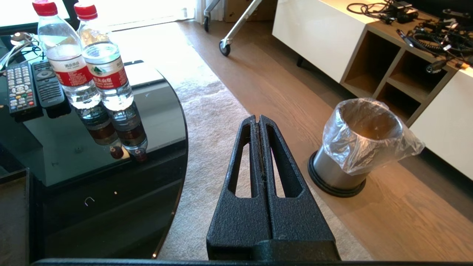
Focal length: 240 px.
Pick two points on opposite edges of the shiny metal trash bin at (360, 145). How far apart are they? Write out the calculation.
Physical size: about 36.3 cm
Edges: (319, 187), (394, 113)
Apparent size = sqrt((394 - 319)^2 + (187 - 113)^2) = 105 px
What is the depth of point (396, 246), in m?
0.800
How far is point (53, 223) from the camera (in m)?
0.348
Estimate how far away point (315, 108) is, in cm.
126.3
